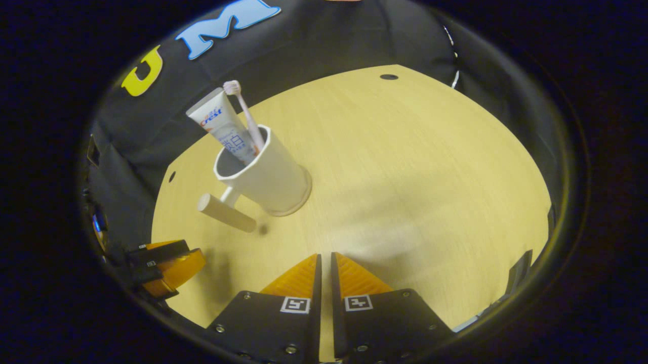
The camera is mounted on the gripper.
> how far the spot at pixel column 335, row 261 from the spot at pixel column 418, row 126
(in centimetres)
27.4 cm
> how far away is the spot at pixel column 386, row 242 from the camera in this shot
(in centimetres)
17.1 cm
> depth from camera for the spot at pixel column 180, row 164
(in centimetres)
51.3 cm
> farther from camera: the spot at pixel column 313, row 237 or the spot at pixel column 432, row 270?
the spot at pixel column 313, row 237
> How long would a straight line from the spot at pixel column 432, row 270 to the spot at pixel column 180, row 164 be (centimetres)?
85.6 cm
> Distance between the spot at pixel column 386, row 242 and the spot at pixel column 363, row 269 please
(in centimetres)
6.9 cm
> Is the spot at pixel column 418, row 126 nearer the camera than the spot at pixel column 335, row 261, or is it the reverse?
the spot at pixel column 335, row 261
